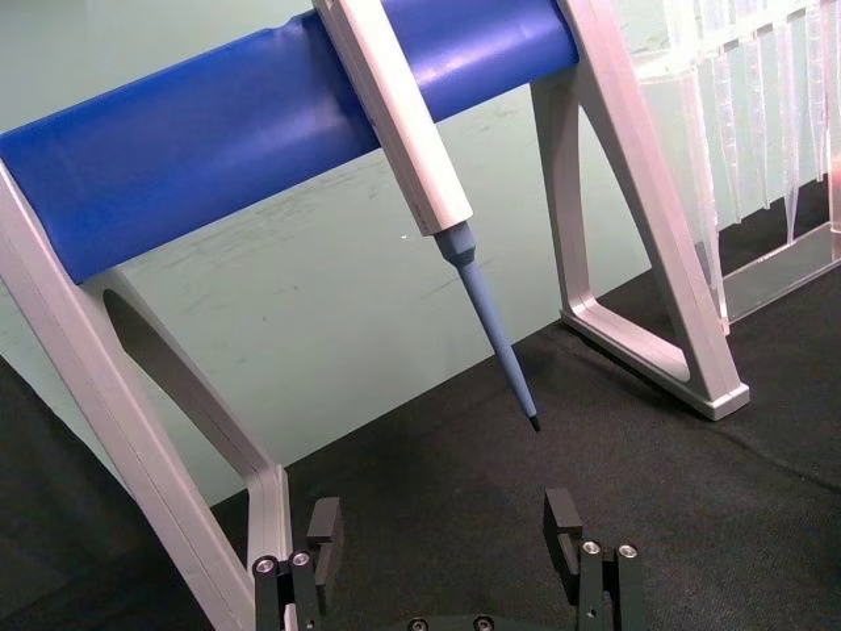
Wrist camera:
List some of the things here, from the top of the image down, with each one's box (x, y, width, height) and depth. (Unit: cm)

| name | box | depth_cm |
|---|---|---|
| white and blue pipette | [314, 0, 226, 431] | 21.1 |
| clear plastic serological pipette | [774, 0, 26, 243] | 39.2 |
| clear plastic serological pipette | [806, 0, 24, 181] | 35.1 |
| clear plastic serological pipette | [664, 0, 65, 333] | 32.1 |

